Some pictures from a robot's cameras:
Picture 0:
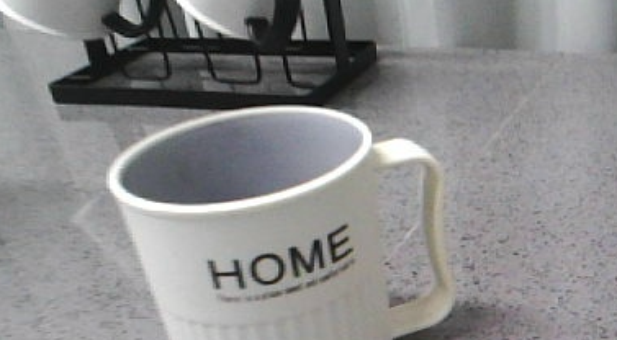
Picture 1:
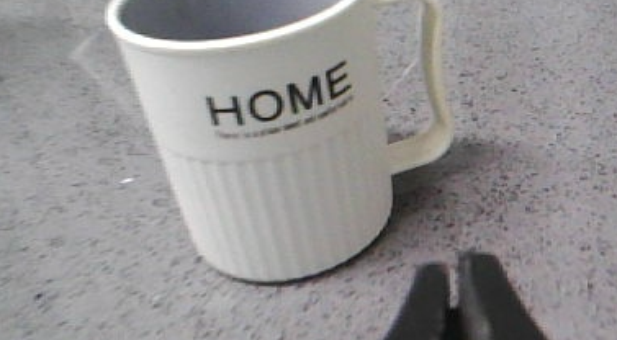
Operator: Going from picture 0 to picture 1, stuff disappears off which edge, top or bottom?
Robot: Top
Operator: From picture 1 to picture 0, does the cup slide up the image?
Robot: No
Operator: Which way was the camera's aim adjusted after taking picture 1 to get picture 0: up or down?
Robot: Up
